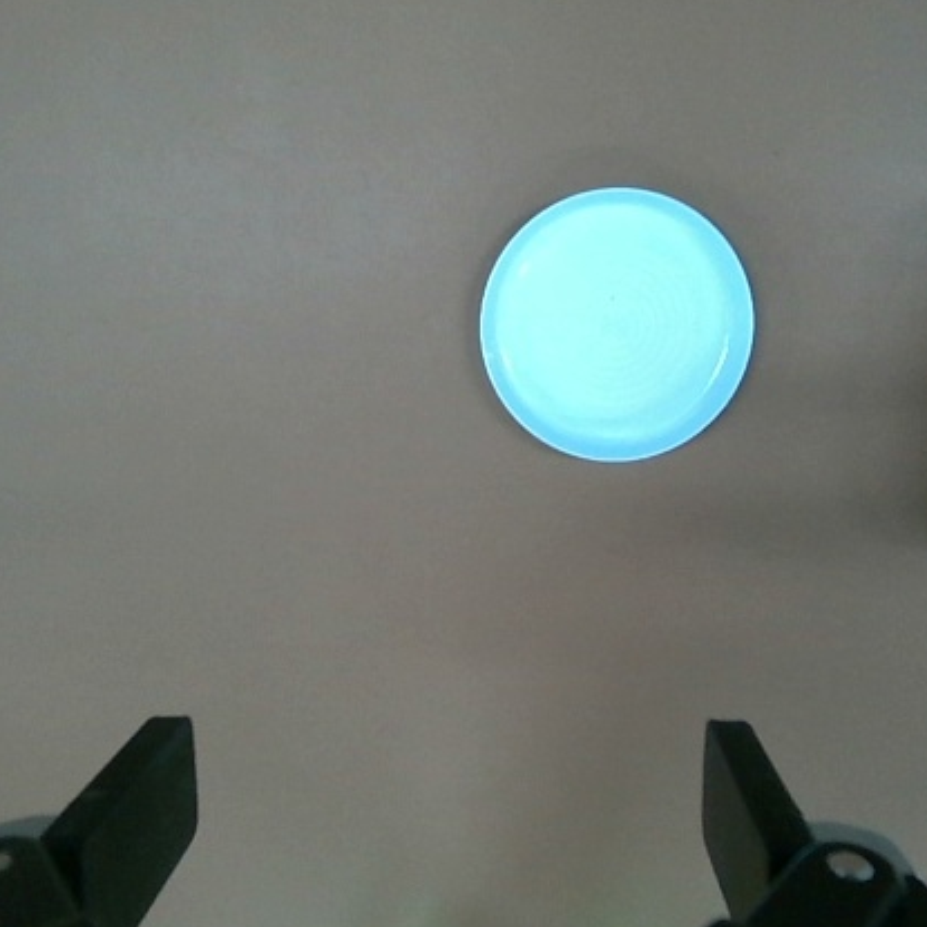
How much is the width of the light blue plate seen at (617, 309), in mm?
Just about 186 mm.
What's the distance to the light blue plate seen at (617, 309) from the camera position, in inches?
Close to 23.8 in.
